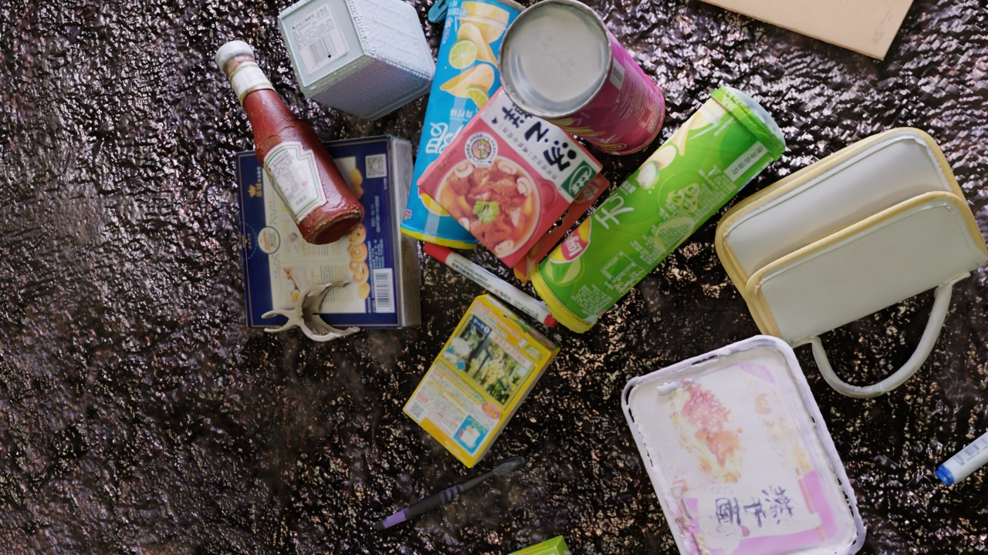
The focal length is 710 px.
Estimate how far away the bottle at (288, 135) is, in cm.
64.5
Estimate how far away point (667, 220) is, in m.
0.530
